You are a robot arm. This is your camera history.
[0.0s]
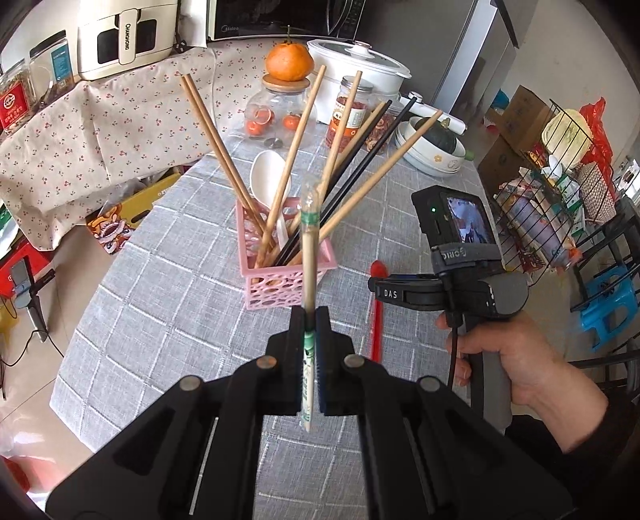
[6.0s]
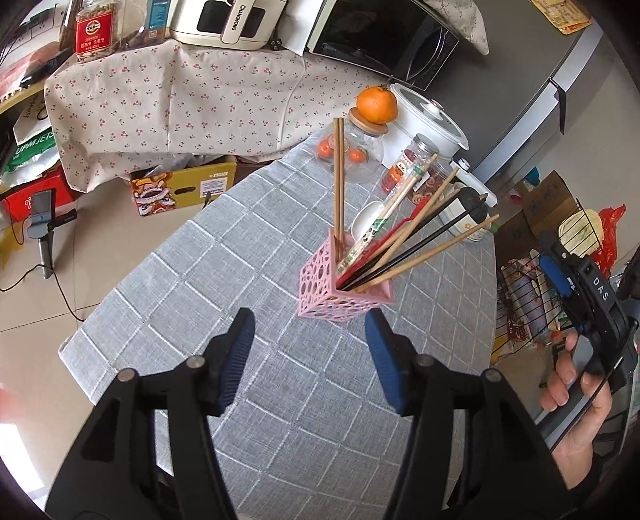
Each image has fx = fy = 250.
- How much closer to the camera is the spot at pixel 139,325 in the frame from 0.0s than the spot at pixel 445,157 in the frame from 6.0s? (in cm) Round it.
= 26
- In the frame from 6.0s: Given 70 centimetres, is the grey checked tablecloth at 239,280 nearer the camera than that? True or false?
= True
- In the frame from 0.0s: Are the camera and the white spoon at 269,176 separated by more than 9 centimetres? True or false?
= True
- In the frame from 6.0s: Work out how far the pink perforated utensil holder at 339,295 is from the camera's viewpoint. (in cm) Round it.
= 23
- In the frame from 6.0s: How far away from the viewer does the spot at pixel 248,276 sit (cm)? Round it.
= 31
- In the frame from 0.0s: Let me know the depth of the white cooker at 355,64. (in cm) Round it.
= 35
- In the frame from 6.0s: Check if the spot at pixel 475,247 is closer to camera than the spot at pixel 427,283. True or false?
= False
